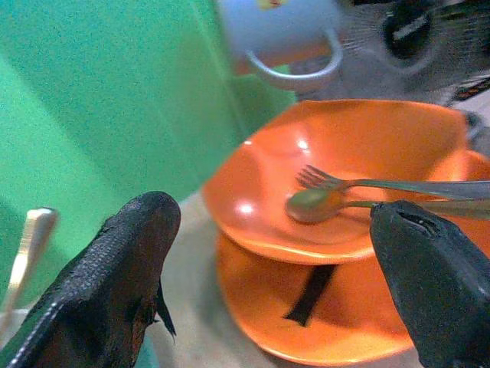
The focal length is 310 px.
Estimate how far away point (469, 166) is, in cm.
23.5
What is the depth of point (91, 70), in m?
0.28
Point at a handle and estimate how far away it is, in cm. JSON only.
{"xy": [314, 80], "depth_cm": 18.5}
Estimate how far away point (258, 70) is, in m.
0.20
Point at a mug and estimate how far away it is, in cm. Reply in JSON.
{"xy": [269, 34], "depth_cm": 19.1}
